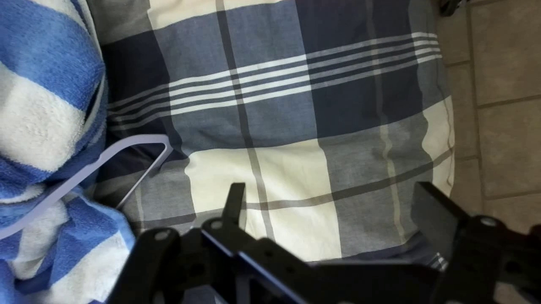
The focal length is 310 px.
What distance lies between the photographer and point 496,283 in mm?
80

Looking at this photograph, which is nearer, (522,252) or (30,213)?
(522,252)

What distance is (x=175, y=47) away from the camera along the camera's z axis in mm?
334

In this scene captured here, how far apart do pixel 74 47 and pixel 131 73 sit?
77 millimetres

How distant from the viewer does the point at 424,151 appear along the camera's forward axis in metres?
0.39

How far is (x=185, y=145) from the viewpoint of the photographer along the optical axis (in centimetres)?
34.8

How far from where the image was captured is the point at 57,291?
1.242 ft

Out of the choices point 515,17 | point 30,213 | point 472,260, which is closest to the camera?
point 472,260

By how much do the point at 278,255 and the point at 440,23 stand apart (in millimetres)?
1126

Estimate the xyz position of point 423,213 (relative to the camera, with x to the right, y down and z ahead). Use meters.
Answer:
(0.072, 0.029, 0.149)

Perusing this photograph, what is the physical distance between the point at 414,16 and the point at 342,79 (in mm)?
134

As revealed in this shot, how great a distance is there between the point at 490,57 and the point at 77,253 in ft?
3.88

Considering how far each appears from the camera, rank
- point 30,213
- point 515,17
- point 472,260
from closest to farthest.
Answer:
point 472,260
point 30,213
point 515,17

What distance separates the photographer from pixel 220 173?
33.6 cm

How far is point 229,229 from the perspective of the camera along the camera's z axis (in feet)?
0.37

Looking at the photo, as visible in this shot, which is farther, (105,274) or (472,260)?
(105,274)

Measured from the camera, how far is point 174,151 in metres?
0.36

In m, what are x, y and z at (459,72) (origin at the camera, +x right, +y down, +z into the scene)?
(0.601, -0.263, 1.001)

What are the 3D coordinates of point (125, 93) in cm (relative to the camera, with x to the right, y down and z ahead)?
(-16.7, -6.8, 35.1)

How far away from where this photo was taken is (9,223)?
299 millimetres

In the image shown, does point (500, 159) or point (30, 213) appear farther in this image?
point (500, 159)

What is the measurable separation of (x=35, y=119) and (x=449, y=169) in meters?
0.48

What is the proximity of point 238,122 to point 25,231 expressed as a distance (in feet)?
0.86
